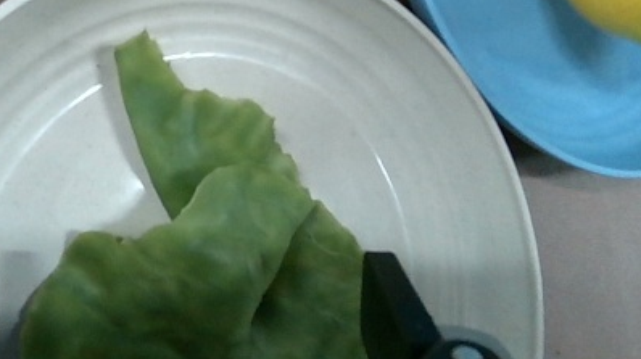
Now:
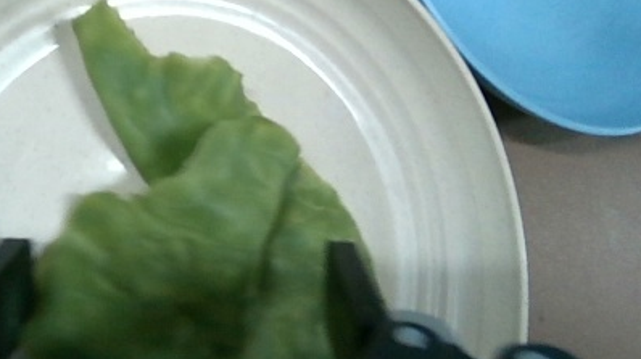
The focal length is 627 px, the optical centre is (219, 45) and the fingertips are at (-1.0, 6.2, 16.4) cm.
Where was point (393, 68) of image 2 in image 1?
[418, 110]
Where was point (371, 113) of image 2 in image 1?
[394, 153]
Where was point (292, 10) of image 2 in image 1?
[322, 53]
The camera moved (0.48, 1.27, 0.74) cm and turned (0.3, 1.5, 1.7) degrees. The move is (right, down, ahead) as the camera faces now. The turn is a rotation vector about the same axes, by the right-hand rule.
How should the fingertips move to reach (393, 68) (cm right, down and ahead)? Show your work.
Same point in image 1: (418, 110)
Lens distortion: small
Corrected for the turn = (418, 110) rotated by (-0.3, -1.5, -1.7) degrees = (402, 107)
Disparity in y = 107 - 68 = 39 px
Pixels from centre = 107 - 45 = 62 px
Depth = (focal length · move down - pixels from centre · move ahead) / disparity = (627 · 1.27 - 62 · 0.74) / 39 = (796.29 - 45.88) / 39 = 750.41 / 39 = 19.2 cm
Right of the camera = (x - centre x) · depth / focal length = (393 - 219) · 19.2 / 627 = 5.3 cm
Down from the camera = (y - centre y) · depth / focal length = (68 - 45) · 19.2 / 627 = 0.7 cm
Offset = (right, down, depth) - fingertips = (5.3, 0.7, 19.2) - (-1.0, 6.2, 16.4) = (6.3, -5.5, 2.8) cm
Between the fingers? no
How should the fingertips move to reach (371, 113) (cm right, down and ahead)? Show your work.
Same point in image 1: (394, 153)
Lens distortion: small
Corrected for the turn = (394, 153) rotated by (-0.3, -1.5, -1.7) degrees = (380, 151)
Disparity in y = 151 - 113 = 38 px
Pixels from centre = 151 - 45 = 106 px
Depth = (focal length · move down - pixels from centre · move ahead) / disparity = (627 · 1.27 - 106 · 0.74) / 38 = (796.29 - 78.44) / 38 = 717.85 / 38 = 18.9 cm
Right of the camera = (x - centre x) · depth / focal length = (371 - 219) · 18.9 / 627 = 4.6 cm
Down from the camera = (y - centre y) · depth / focal length = (113 - 45) · 18.9 / 627 = 2.0 cm
Offset = (right, down, depth) - fingertips = (4.6, 2.0, 18.9) - (-1.0, 6.2, 16.4) = (5.6, -4.2, 2.5) cm
Between the fingers? no
